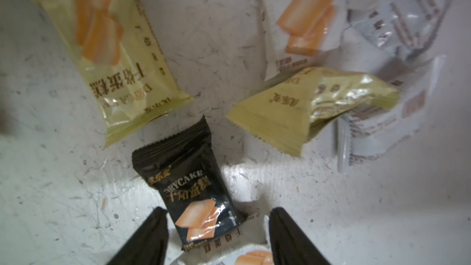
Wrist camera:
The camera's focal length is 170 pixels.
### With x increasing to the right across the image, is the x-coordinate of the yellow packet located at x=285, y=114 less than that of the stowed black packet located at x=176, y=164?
No

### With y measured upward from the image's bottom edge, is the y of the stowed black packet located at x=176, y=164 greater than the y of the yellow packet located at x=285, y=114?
No

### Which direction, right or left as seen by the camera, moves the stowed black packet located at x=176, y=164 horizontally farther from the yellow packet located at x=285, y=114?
Left

